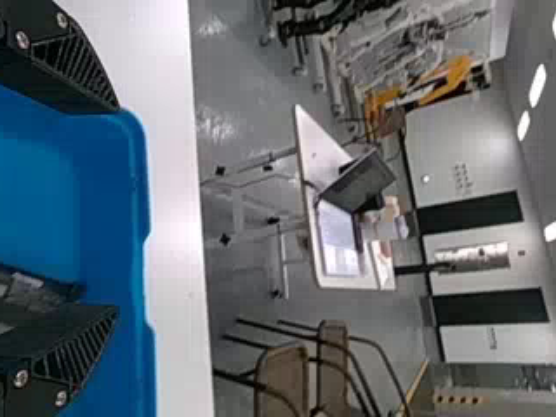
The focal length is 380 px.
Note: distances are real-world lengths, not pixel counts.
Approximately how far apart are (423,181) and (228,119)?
6017 mm

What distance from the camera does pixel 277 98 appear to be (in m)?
3.040

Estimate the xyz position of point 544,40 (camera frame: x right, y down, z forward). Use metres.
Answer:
(3.690, -2.335, 5.456)

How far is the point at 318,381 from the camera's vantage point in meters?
1.652

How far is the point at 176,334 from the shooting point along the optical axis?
46.3 centimetres

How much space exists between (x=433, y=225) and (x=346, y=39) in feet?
13.850

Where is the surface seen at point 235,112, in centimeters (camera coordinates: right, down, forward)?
(-27.5, -61.4, 238.4)

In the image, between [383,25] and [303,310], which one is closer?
[303,310]

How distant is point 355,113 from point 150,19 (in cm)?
507.7

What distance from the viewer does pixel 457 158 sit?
7.205 metres

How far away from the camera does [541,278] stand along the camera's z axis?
706.6cm

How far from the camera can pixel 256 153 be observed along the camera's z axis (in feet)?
8.313

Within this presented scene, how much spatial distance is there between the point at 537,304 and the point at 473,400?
7.518 ft

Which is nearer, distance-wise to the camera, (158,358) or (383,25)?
(158,358)

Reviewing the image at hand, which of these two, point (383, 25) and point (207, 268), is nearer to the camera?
point (207, 268)

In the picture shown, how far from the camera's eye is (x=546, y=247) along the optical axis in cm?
696.9

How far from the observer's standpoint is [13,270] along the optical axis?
262 millimetres
